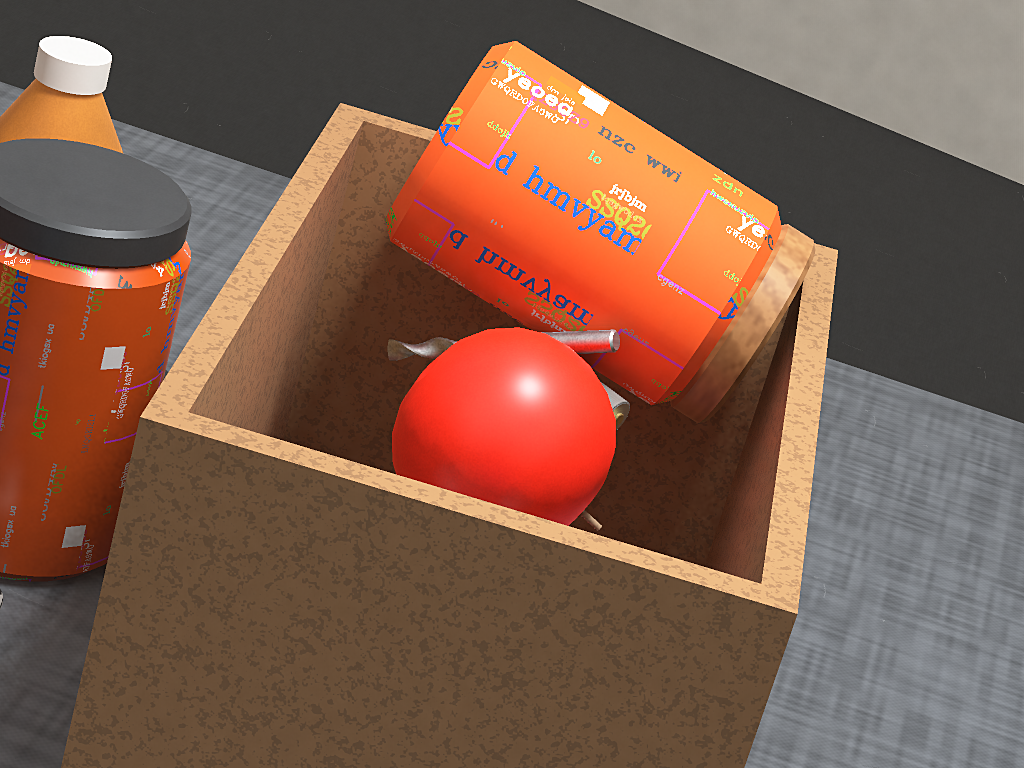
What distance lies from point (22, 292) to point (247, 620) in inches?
8.08

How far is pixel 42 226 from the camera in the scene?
1013 mm

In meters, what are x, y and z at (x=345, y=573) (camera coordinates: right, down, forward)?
(-0.049, 0.056, 0.858)

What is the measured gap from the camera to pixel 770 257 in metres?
1.037

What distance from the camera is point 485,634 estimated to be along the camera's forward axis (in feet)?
2.821

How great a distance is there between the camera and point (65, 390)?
1.037 metres

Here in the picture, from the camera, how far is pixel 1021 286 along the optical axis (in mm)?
3464

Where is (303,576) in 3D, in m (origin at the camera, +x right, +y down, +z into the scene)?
(-0.062, 0.057, 0.861)

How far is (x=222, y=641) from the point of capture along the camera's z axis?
34.39 inches

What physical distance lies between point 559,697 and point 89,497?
0.877 feet

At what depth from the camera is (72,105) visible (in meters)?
1.182

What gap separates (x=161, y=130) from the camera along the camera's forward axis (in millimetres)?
3212

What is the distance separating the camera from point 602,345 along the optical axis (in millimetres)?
1025

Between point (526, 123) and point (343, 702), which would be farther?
point (526, 123)

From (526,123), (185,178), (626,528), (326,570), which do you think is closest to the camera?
(326,570)

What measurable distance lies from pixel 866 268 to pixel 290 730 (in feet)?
8.402

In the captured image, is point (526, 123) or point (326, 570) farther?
point (526, 123)

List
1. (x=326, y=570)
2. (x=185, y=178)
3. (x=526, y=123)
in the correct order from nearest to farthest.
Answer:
1. (x=326, y=570)
2. (x=526, y=123)
3. (x=185, y=178)

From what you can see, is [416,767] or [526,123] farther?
[526,123]

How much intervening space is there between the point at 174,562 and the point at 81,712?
63mm

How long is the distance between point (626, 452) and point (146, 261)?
22.2 centimetres

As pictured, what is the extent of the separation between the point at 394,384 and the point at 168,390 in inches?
11.40

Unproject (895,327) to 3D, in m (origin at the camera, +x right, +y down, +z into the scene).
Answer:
(0.429, -0.063, 3.246)
